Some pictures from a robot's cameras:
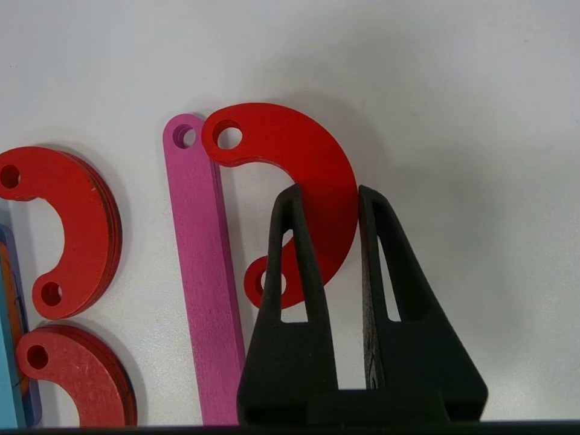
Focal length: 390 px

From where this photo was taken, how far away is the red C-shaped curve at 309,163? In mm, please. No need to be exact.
123mm from the camera.
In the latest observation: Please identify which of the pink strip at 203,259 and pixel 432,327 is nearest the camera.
Pixel 432,327 is in front.
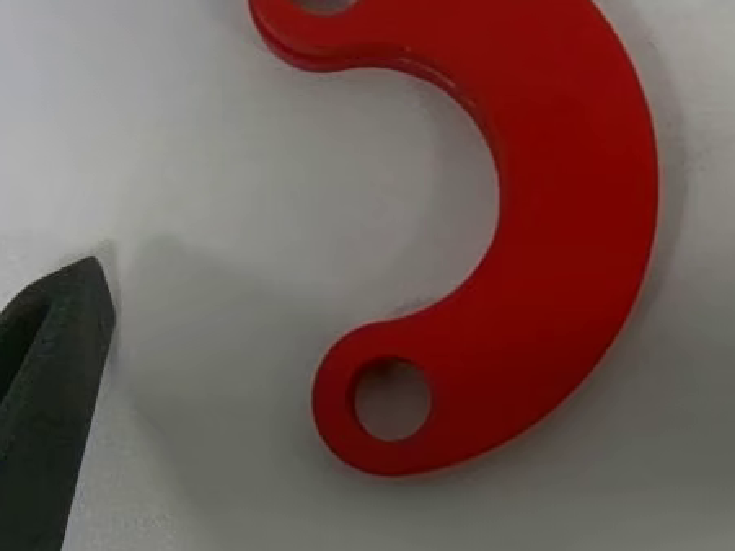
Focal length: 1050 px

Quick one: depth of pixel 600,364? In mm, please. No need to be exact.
Somewhere near 125mm.
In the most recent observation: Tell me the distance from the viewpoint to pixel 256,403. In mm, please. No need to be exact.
I'd say 128mm.
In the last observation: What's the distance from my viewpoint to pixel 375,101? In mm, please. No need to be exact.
131mm.
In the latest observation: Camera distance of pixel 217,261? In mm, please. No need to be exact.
Around 130mm.
